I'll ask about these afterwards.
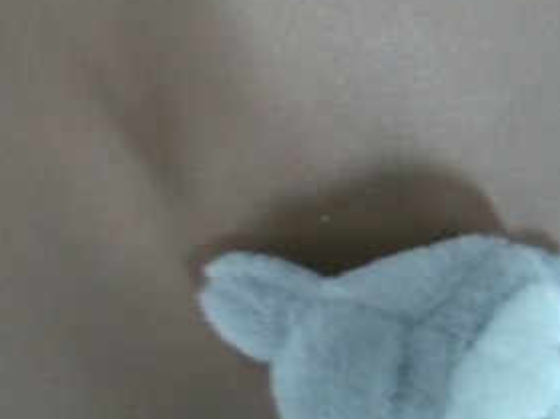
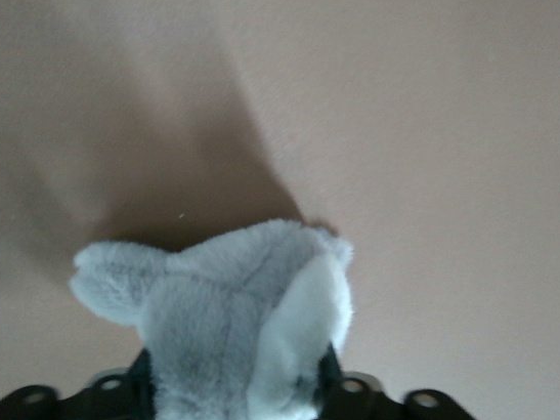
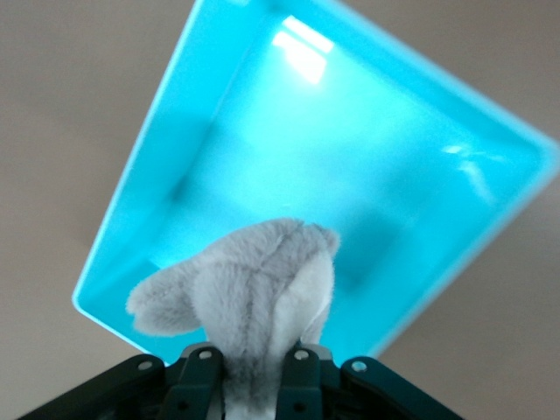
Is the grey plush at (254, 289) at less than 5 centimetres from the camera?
No
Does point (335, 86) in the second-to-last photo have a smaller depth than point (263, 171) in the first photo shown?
Yes
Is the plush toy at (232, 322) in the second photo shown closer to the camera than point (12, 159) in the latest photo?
Yes
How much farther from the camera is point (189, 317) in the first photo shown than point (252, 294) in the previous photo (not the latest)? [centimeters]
9.6 centimetres
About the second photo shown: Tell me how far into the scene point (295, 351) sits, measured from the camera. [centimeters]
13.1 centimetres
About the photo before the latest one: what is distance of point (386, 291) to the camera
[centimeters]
20.1 centimetres
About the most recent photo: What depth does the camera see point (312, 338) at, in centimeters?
13.9 centimetres
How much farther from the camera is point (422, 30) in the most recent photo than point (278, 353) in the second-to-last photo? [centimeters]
14.9 centimetres
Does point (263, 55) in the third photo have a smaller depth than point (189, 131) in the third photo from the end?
No
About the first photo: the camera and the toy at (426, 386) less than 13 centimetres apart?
No
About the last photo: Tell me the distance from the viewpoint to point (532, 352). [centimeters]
35.2 centimetres
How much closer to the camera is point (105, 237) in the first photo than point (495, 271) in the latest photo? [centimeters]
11.4 centimetres
